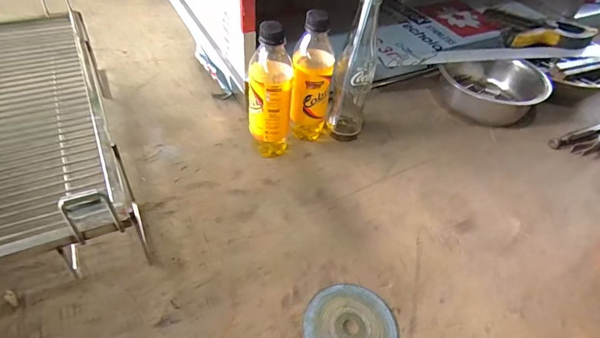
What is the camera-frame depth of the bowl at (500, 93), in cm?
67.2
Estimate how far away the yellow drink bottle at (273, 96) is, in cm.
50.9
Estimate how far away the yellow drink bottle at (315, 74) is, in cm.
54.0
